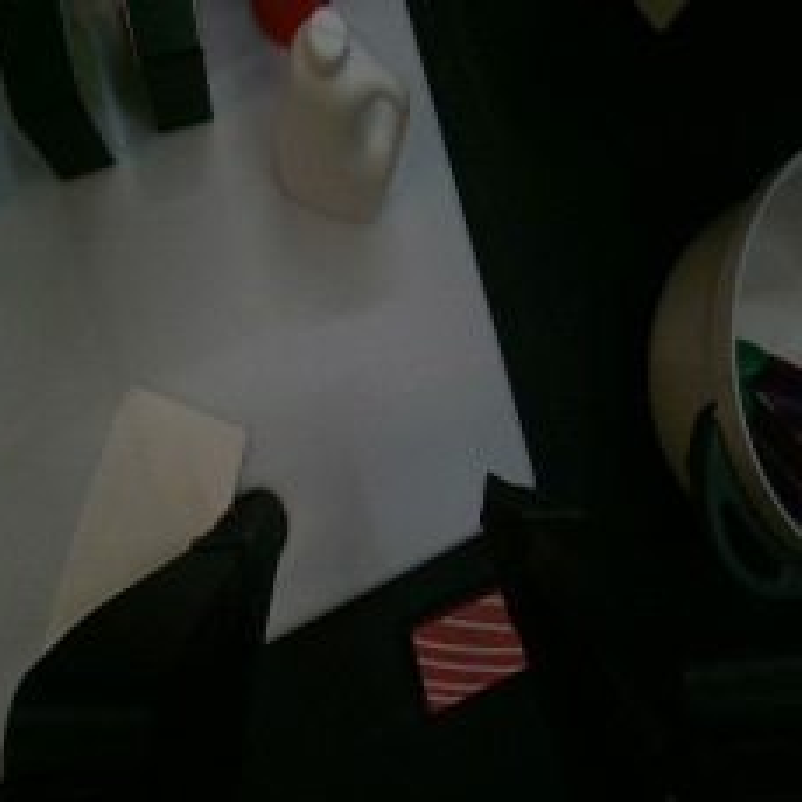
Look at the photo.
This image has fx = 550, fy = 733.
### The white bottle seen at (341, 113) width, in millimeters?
39

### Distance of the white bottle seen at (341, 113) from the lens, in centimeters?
16.2

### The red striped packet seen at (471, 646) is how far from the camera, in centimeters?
20.5

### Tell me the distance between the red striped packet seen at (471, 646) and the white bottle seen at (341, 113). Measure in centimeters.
14.5

